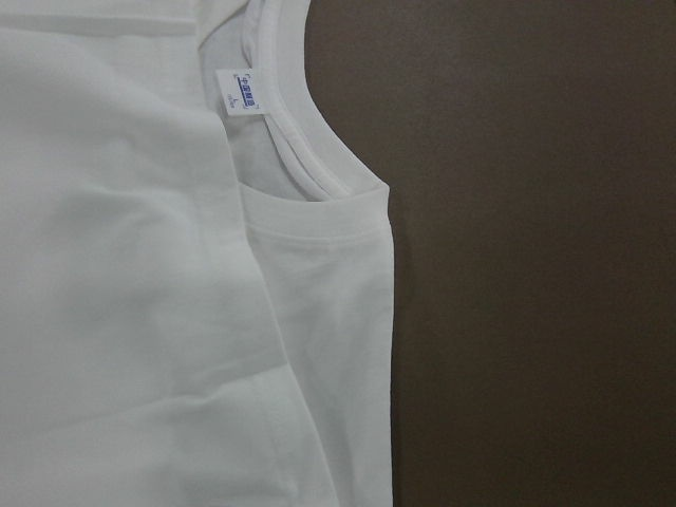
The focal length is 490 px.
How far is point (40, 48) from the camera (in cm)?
29.2
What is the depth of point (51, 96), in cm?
28.2
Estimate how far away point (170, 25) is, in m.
0.301
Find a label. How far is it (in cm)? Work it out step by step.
Location: (238, 83)
Edges: (223, 95), (258, 88)
Span in pixels = √((258 - 223)² + (95 - 88)²) = 36 px
Actual span ≈ 2.1 cm
Depth = focal length · actual span / span in pixels = 490 · 2.1 / 36 = 28.6 cm
